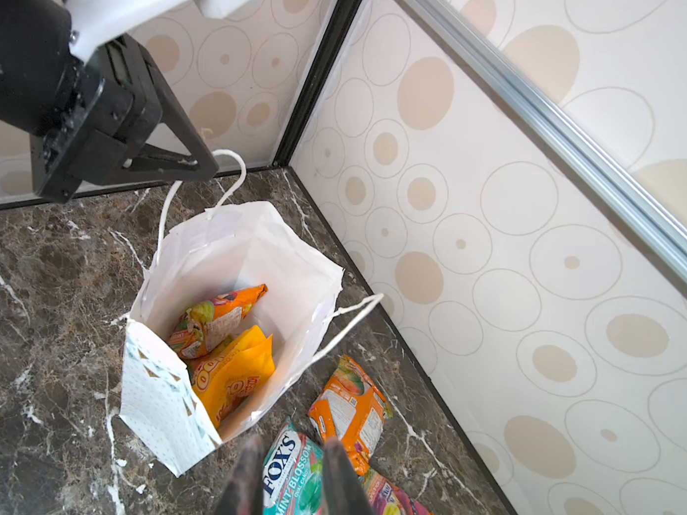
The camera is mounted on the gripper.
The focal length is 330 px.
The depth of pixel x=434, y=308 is 70.3 centimeters.
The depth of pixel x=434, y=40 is 57.9 centimeters.
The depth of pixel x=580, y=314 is 54.0 centimeters.
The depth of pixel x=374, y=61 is 65.8 centimeters.
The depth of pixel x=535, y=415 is 61.9 centimeters.
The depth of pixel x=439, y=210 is 64.6 centimeters.
